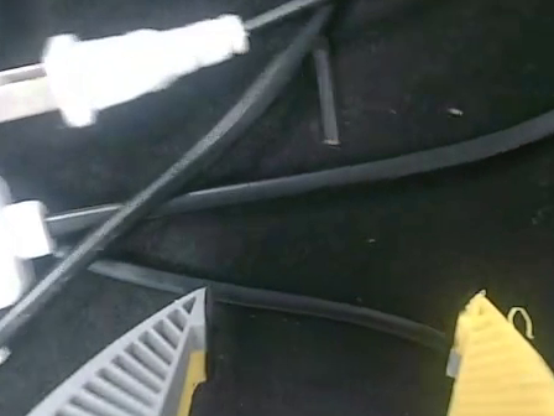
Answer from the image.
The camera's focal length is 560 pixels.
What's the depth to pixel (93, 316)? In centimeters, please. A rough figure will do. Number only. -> 13
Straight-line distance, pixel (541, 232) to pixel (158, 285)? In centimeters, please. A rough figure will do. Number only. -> 9
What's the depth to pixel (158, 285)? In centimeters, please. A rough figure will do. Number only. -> 13
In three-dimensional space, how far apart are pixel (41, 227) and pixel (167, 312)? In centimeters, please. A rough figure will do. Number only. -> 3
